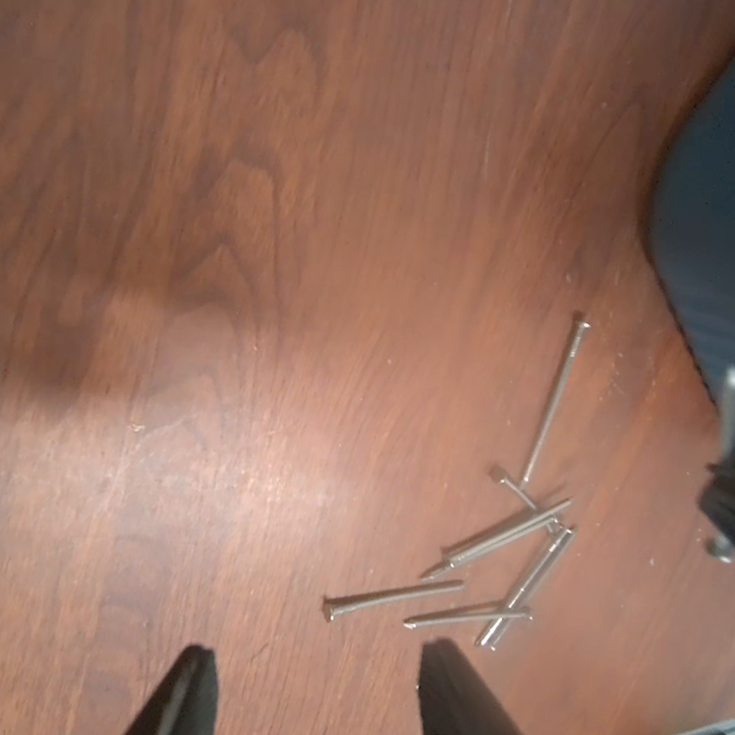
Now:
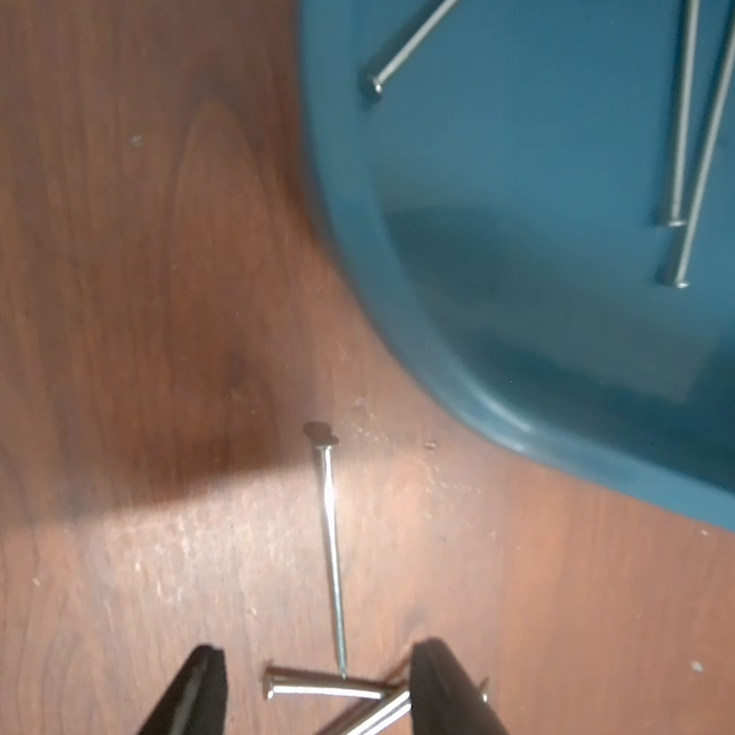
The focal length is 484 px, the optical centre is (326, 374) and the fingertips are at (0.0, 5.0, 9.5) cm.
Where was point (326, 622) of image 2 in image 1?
[531, 447]
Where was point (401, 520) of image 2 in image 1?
[589, 396]
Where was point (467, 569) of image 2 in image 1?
[598, 443]
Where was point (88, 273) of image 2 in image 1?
[551, 165]
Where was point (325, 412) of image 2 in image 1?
[592, 311]
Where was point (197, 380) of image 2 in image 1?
[559, 258]
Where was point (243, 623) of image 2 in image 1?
[500, 427]
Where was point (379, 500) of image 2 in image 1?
[586, 379]
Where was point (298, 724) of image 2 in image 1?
[490, 514]
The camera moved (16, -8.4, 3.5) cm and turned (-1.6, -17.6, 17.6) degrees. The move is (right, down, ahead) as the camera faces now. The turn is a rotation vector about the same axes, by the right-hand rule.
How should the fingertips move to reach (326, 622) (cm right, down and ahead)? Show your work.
In image 1: (531, 447)
Lens distortion: small
With the camera's turn undone = (531, 447) rotated by (1.6, 17.6, -17.6) degrees = (752, 342)
Parallax in x = 752 − 326 = 426 px
Pixels from centre = 752 − 326 = 426 px
Depth = (focal length × move right − pixels from centre × move ahead) / parallax = (484 × 16 − 426 × 3.5) / 426 = (7744 − 1491) / 426 = 6253 / 426 = 14.7 cm
Right of the camera ≈ 0.0 cm
Down from the camera ≈ 7.1 cm
From the fingertips = (right, down, depth) − fingertips = (0.0, 7.1, 14.7) − (0.0, 5.0, 9.5) = (0.0, 2.1, 5.2) cm
Between the fingers? no
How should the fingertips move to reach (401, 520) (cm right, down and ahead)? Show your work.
In image 1: (589, 396)
Lens distortion: small
With the camera's turn undone = (589, 396) rotated by (1.6, 17.6, -17.6) degrees = (817, 258)
Parallax in x = 817 − 401 = 416 px
Pixels from centre = 817 − 326 = 491 px
Depth = (focal length × move right − pixels from centre × move ahead) / parallax = (484 × 16 − 491 × 3.5) / 416 = (7744 − 1718.5) / 416 = 6025.5 / 416 = 14.5 cm
Right of the camera ≈ 2.3 cm
Down from the camera ≈ 4.1 cm
From the fingertips = (right, down, depth) − fingertips = (2.3, 4.1, 14.5) − (0.0, 5.0, 9.5) = (2.3, -0.9, 5.0) cm
Between the fingers? no
